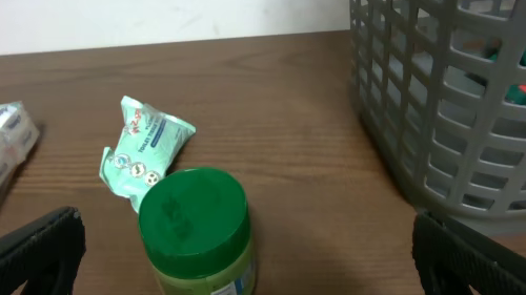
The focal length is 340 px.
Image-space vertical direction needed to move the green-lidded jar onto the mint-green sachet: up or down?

up

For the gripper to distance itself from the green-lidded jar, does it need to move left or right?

right

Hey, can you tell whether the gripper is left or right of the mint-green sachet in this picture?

right

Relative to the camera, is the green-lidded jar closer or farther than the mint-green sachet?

closer

